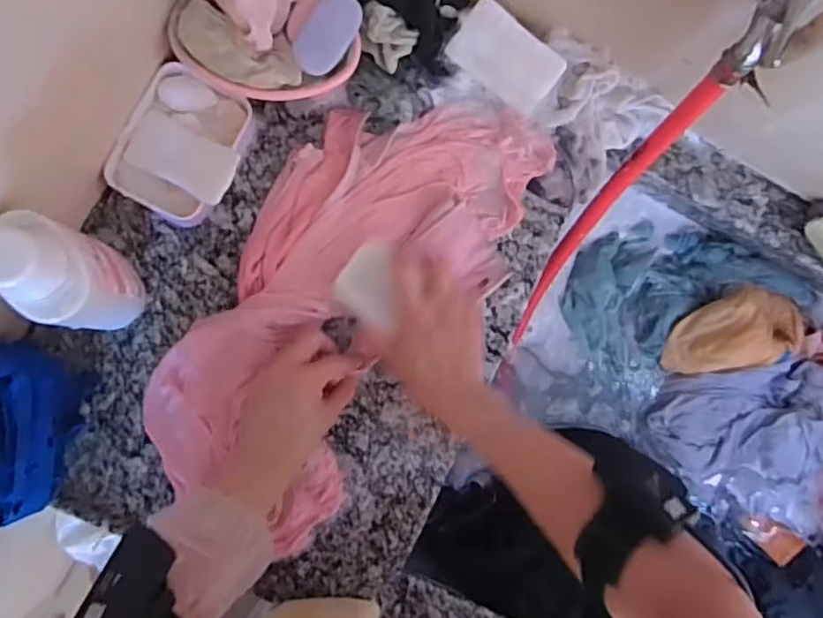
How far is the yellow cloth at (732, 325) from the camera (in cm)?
79.7
